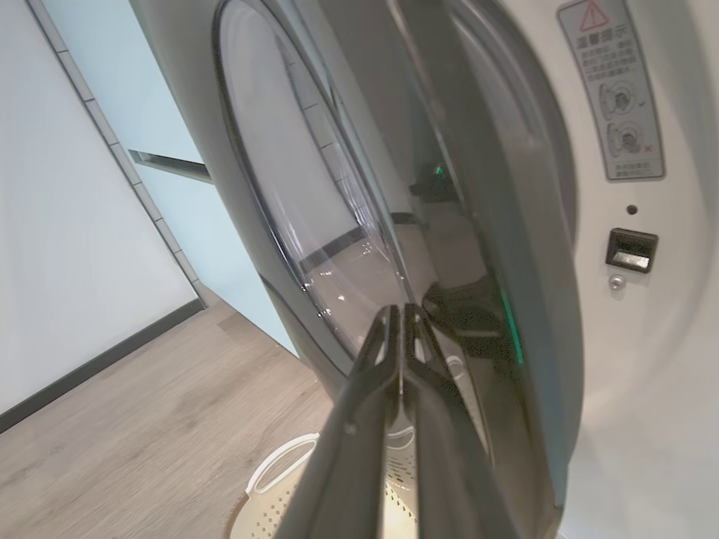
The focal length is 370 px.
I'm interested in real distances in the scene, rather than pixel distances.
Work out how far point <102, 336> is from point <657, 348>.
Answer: 131 cm
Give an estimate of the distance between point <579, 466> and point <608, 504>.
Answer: 4 cm
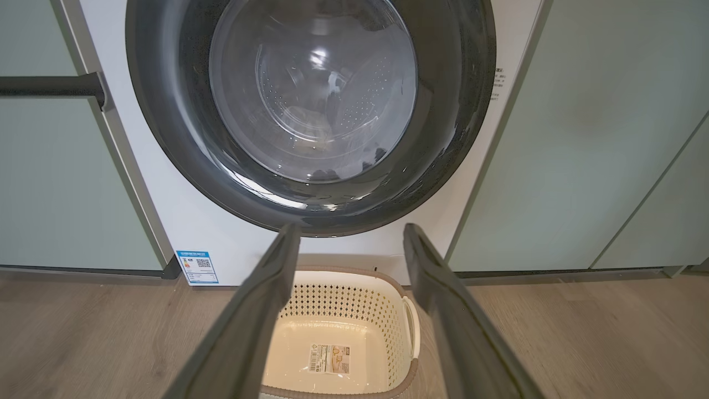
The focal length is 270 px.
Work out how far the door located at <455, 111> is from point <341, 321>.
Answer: 50 cm
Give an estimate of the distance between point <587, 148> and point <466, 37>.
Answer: 34 cm
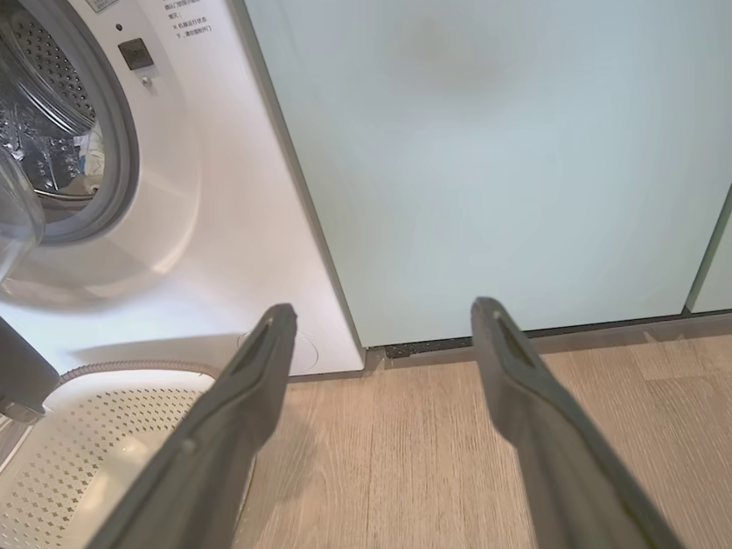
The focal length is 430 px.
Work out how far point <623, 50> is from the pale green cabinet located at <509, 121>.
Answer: 10 cm
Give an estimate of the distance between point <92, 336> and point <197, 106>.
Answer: 41 cm
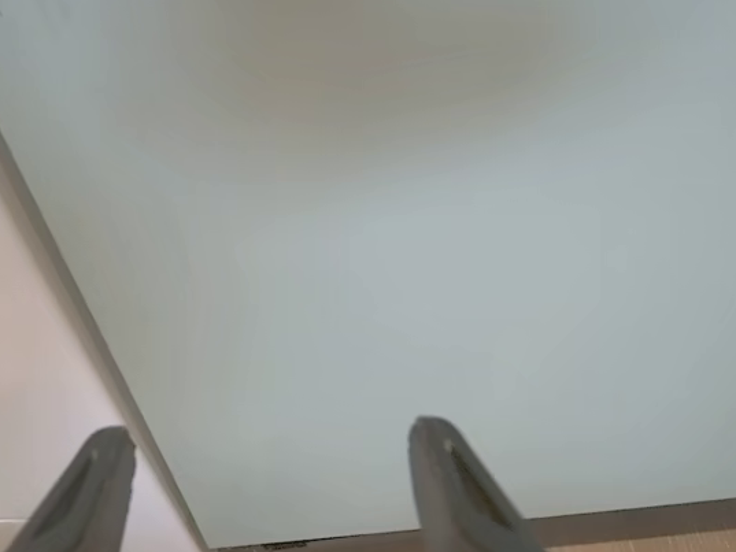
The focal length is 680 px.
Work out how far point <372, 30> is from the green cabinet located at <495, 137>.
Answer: 6 cm
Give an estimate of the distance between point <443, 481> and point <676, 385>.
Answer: 29 cm
